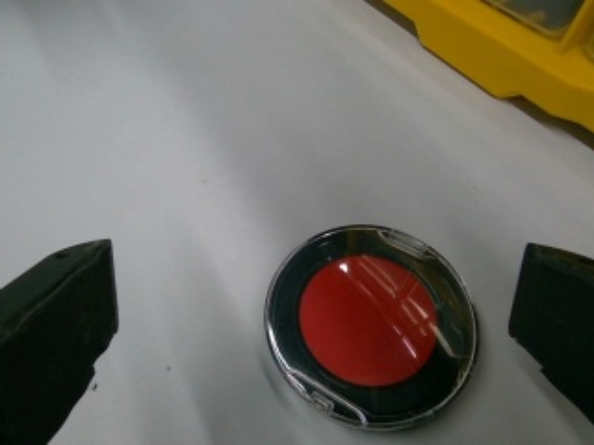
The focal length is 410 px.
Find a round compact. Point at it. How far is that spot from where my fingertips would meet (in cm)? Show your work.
Where the fingertips would meet: at (304, 245), depth ≈ 11.2 cm
Round compact: at (372, 323), depth ≈ 11.9 cm
Forward = object depth - fingertip depth = 11.9 - 11.2 = 0.7 cm
Right of the fingertips ≈ 2.1 cm
Down from the fingertips ≈ 2.3 cm
Distance = √(forward² + right² + down²) = √(0.7² + 2.1² + 2.3²) = 3.2 cm
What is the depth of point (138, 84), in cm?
20.2
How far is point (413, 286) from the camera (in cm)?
12.4
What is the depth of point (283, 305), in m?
0.12
